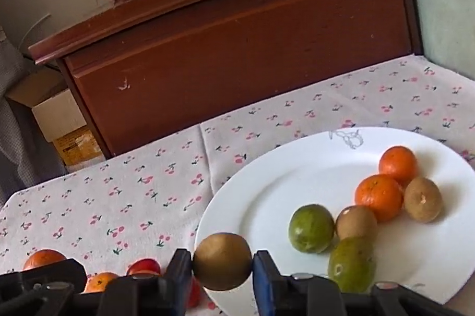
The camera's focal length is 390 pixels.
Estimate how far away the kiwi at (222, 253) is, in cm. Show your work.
Real size ≈ 2.2 cm
Endpoints: (222, 232), (222, 291)
Size in the image = 291 - 232 = 59 px
Distance from the camera = focal length · real size / size in the image = 390 · 2.2 / 59 = 14.5 cm
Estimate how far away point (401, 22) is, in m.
0.429
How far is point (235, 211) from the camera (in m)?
0.294
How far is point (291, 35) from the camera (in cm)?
43.7
